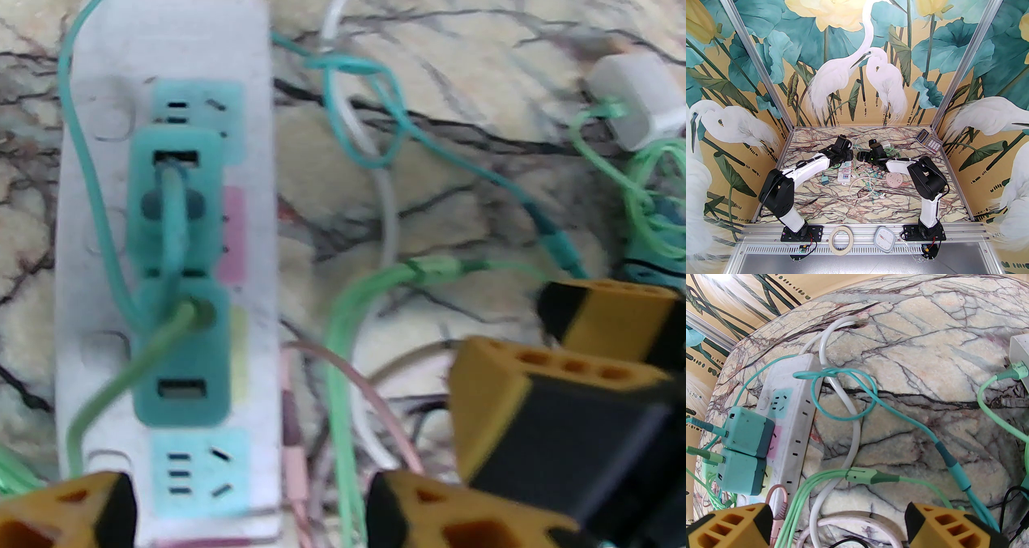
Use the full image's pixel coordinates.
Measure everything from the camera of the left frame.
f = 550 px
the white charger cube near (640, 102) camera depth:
26.3 cm
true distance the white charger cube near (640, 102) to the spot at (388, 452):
23.4 cm
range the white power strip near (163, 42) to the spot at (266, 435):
15.0 cm
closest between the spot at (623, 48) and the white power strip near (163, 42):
the white power strip near (163, 42)
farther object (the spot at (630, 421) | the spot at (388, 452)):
the spot at (388, 452)
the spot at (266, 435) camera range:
18.1 cm
